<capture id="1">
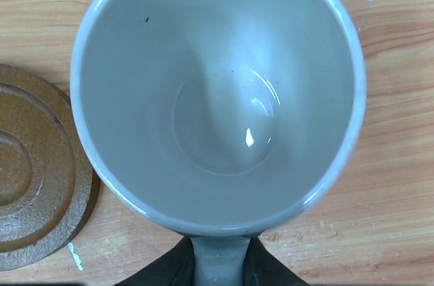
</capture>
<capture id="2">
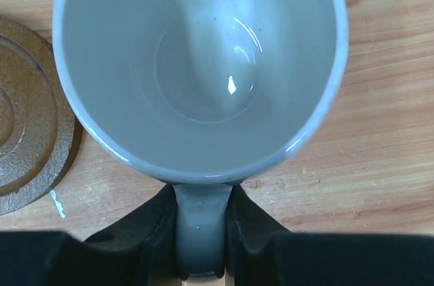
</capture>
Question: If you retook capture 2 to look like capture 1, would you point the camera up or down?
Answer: up

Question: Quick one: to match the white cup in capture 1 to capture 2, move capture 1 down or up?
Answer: up

